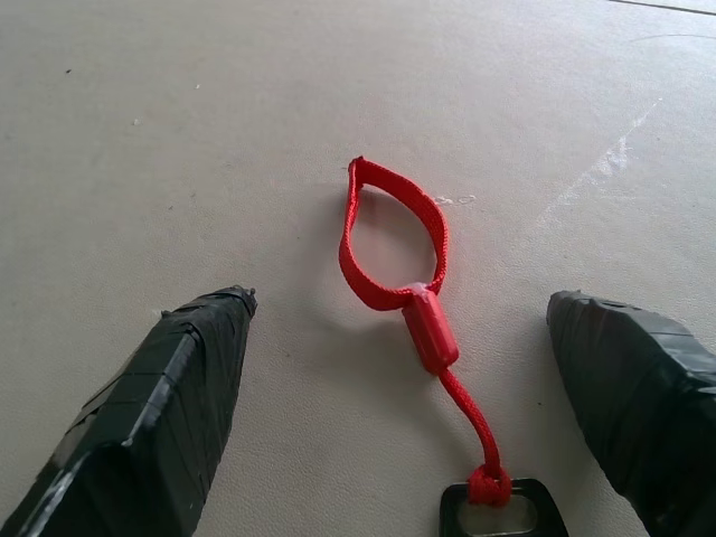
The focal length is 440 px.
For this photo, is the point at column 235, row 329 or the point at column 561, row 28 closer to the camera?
The point at column 235, row 329.

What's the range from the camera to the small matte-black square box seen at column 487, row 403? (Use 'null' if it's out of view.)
null

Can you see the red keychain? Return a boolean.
True

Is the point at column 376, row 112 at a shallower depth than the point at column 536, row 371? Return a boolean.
False

